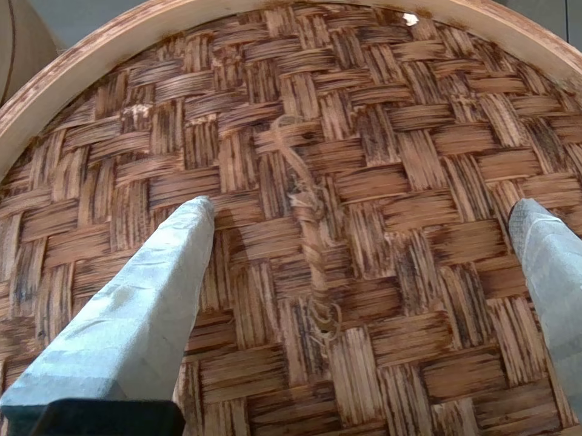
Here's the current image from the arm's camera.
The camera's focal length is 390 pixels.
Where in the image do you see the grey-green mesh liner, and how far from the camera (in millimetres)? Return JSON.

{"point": null, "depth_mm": null}

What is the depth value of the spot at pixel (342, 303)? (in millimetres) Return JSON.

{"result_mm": 117}

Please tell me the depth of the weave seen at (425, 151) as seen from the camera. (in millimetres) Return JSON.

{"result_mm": 135}

